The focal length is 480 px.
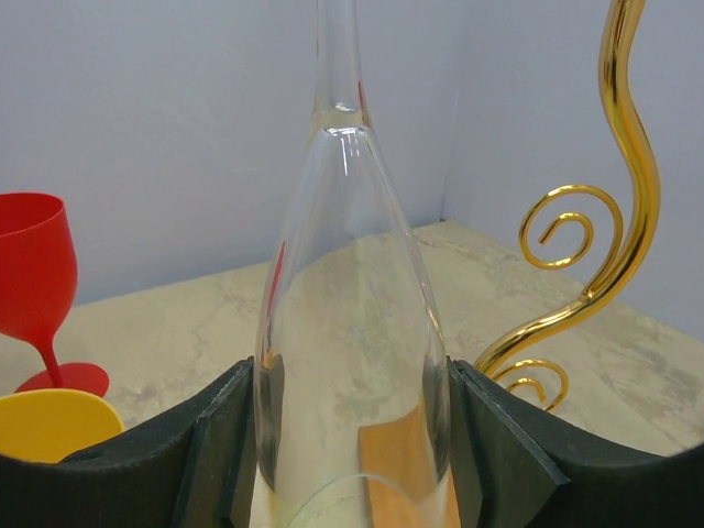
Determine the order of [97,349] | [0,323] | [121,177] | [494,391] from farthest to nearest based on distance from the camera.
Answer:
[121,177] > [97,349] > [0,323] > [494,391]

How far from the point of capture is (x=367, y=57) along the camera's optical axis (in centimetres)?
63.6

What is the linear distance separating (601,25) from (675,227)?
251mm

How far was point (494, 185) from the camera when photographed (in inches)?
28.57

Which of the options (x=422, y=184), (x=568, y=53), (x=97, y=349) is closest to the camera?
(x=97, y=349)

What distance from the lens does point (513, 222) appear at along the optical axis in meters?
0.709

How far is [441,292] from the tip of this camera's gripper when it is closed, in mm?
461

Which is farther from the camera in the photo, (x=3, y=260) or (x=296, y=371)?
(x=3, y=260)

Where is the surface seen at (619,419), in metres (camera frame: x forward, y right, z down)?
(0.407, 0.234, 0.136)

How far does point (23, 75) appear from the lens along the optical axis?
45.2 cm

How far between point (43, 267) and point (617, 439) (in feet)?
1.503

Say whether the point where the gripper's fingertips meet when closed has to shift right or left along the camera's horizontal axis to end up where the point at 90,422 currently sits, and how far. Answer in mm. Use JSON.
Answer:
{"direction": "left", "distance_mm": 102}

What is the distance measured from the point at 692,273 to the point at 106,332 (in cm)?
63.2

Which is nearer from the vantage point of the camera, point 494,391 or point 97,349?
point 494,391

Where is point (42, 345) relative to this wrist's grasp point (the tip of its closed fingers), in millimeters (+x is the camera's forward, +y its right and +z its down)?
(229, -243, 27)

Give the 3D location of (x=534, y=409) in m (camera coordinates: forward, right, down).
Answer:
(0.099, 0.038, 0.031)

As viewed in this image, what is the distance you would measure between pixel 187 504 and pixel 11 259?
308mm

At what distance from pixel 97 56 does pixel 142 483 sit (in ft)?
1.729

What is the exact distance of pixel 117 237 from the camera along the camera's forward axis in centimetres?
55.4

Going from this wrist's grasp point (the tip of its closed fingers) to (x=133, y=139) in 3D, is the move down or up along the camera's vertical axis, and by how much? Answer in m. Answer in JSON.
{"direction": "up", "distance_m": 0.173}

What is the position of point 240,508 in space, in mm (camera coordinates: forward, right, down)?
(106, -25, 55)

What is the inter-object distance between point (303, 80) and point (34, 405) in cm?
50.8

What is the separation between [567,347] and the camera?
0.501 m

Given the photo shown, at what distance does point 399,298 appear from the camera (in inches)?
4.76

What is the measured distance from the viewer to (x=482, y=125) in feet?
2.376

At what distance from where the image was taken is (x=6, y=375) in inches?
16.83

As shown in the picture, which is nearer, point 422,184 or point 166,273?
point 166,273
